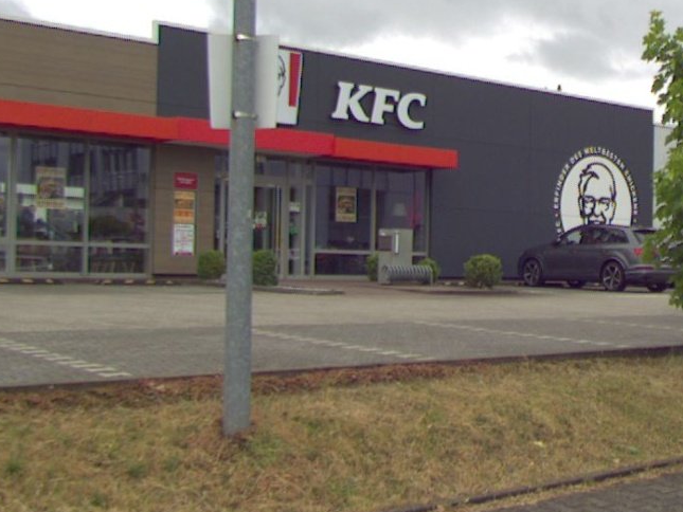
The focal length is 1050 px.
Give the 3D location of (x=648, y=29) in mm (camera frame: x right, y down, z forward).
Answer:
(2697, -1931, 8953)

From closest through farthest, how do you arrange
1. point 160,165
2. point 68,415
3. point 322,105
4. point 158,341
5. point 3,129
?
point 68,415
point 158,341
point 3,129
point 160,165
point 322,105

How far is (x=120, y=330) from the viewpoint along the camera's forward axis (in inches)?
411

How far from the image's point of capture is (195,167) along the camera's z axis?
25.2m

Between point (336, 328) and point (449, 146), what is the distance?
18701mm

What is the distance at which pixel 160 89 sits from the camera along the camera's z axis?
24.7m

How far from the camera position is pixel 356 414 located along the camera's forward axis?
6.43m

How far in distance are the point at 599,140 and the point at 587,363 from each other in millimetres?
25388

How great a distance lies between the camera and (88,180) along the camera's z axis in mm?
24012

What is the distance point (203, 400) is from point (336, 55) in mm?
21688

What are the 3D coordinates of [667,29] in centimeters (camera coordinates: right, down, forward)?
(284, -192, 886)

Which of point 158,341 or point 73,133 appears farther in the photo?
point 73,133

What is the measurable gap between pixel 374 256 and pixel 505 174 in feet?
20.0

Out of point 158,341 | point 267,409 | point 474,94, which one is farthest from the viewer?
point 474,94

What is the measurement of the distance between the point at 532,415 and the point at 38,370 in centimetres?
325

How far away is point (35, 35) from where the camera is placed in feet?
76.6

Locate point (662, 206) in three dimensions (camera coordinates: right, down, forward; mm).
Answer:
(2530, -376, 8017)

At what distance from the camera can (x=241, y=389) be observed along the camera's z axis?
6.46 meters

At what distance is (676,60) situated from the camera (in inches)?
341

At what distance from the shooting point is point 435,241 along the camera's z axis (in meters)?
29.0

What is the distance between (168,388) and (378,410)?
1247 mm

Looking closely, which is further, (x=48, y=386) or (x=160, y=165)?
(x=160, y=165)

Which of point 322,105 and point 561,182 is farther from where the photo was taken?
point 561,182
